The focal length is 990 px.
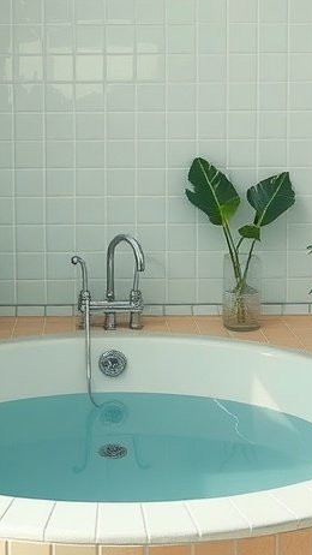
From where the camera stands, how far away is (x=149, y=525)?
2.17 metres

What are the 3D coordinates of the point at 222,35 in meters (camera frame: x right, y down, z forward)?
(0.28, -0.99, 4.02)

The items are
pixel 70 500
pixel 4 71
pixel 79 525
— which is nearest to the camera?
pixel 79 525

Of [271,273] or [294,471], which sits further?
[271,273]

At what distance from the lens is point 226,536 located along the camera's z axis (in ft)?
7.11

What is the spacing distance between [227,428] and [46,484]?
0.75 metres

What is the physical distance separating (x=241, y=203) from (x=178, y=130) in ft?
1.32

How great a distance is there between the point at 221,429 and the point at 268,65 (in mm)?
1512

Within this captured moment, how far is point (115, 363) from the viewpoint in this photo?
3.74 metres

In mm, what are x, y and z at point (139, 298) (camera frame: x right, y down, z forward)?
(-63, 79, 3815)

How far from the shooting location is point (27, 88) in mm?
3988

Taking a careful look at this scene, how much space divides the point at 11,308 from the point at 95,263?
396 millimetres

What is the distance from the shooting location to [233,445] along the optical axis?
11.2 ft

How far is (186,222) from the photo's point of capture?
4.10m

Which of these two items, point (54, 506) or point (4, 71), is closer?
point (54, 506)

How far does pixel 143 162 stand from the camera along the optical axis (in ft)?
13.3

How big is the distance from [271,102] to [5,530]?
2.44 meters

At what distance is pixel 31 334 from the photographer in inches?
150

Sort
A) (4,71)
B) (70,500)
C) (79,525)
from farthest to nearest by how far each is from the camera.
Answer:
(4,71), (70,500), (79,525)

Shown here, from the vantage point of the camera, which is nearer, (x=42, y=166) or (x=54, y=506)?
(x=54, y=506)

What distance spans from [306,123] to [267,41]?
0.38m

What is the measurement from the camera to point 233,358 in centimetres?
370

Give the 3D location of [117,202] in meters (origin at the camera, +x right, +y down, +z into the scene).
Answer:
(-0.16, -0.31, 4.08)
